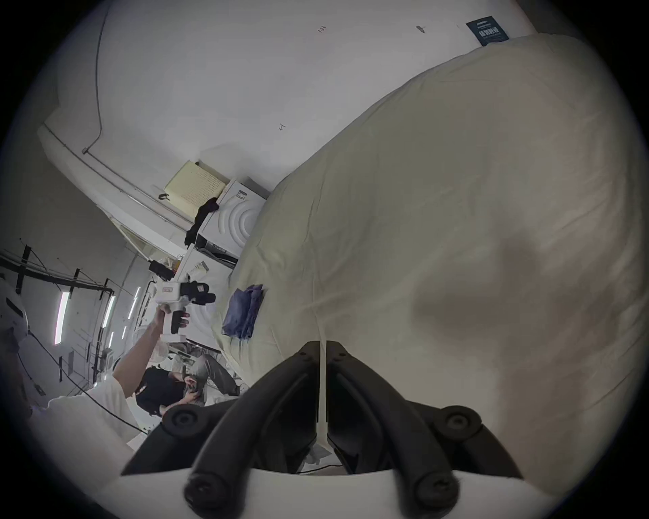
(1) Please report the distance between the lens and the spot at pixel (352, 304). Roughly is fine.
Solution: ~26 centimetres
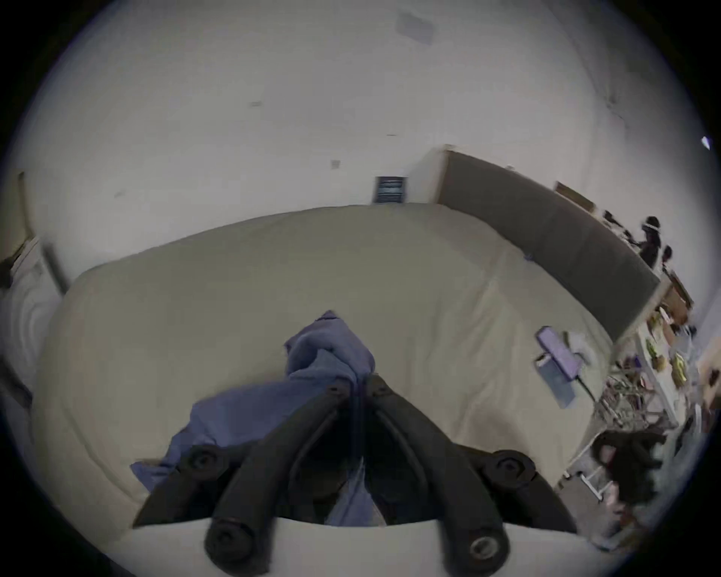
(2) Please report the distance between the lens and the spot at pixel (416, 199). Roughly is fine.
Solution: ~114 centimetres
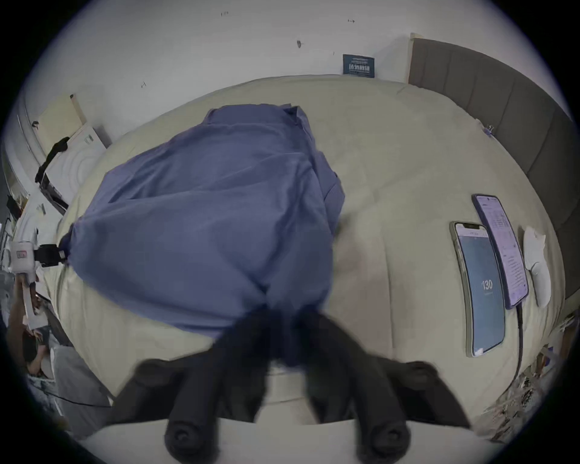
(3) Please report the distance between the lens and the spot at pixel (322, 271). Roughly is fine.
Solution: ~13 centimetres
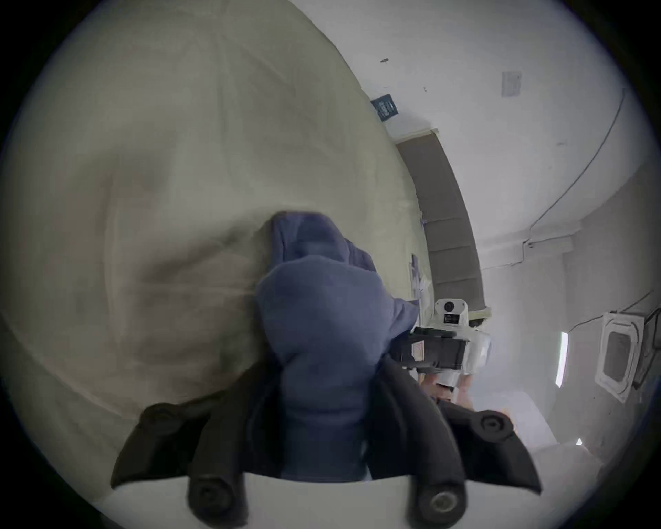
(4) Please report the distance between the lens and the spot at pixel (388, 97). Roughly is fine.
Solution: ~82 centimetres
